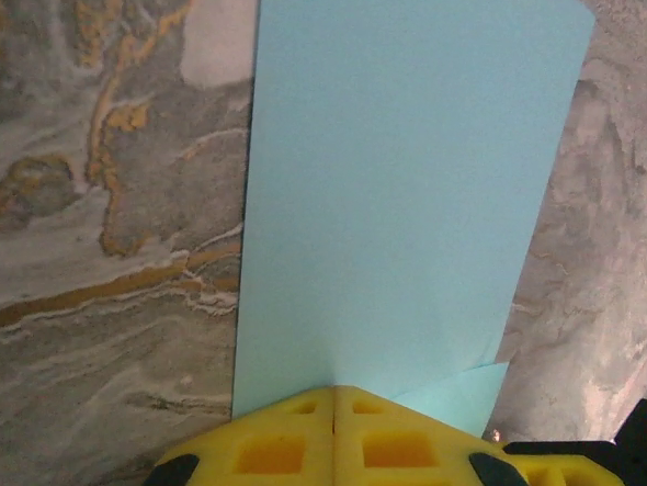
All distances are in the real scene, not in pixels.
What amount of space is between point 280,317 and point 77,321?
33mm

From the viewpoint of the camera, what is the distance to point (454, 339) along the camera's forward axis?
0.125 meters

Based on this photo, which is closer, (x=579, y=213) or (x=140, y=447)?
(x=140, y=447)

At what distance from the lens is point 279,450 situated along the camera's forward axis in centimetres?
7.2

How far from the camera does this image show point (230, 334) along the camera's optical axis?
70 millimetres

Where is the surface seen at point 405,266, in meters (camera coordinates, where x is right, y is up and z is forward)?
(0.018, -0.005, 0.097)

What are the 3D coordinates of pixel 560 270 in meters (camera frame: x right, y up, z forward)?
(0.094, -0.011, 0.170)

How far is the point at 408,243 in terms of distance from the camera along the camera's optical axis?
95mm

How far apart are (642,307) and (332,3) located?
1.163ft

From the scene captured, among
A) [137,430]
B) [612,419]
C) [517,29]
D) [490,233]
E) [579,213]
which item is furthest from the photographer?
[612,419]

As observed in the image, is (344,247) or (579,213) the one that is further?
(579,213)

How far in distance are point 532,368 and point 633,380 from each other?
30.8 cm

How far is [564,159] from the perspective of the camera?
5.46 inches

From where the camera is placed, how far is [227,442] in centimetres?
6.8

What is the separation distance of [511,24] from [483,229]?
0.163 feet

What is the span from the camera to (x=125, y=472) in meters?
0.064

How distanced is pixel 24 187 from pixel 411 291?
79mm

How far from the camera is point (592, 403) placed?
11.82 inches

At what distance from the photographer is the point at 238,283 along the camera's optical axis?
6.8 cm

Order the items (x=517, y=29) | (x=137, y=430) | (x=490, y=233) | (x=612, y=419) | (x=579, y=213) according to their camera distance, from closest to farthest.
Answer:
(x=137, y=430)
(x=517, y=29)
(x=490, y=233)
(x=579, y=213)
(x=612, y=419)

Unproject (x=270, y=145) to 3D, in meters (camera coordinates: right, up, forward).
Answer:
(-0.008, 0.015, 0.065)

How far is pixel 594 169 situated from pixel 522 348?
7.3 cm
